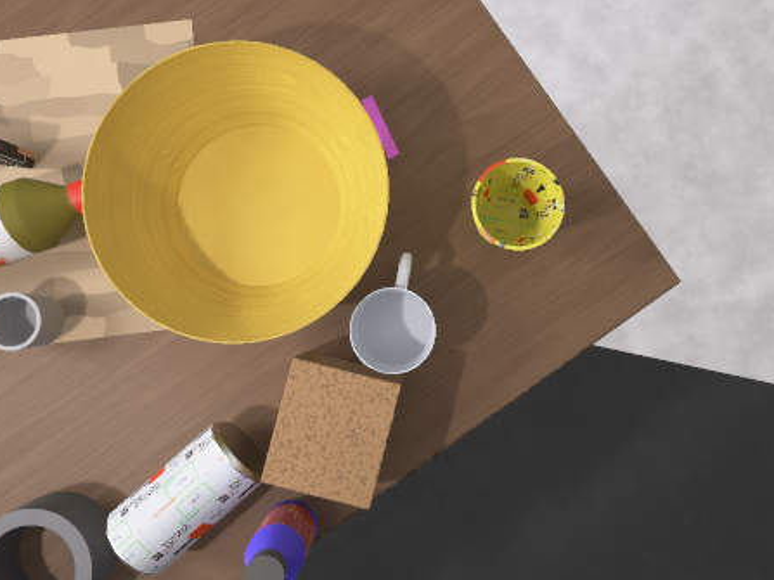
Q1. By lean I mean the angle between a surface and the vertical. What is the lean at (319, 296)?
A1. roughly 30°

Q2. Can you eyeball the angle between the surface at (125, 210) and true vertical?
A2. roughly 32°

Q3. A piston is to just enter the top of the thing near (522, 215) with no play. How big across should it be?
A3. roughly 7 centimetres

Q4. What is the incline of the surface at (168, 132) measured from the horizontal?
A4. roughly 55°

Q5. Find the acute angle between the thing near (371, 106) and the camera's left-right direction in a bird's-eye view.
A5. roughly 65°

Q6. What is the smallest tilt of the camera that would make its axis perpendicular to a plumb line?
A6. roughly 87°

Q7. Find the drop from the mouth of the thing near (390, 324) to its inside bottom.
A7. roughly 5 centimetres

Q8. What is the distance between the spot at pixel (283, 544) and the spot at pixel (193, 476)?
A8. roughly 9 centimetres

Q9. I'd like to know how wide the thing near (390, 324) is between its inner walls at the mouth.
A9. roughly 7 centimetres

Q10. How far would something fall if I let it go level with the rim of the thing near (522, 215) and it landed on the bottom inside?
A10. roughly 8 centimetres

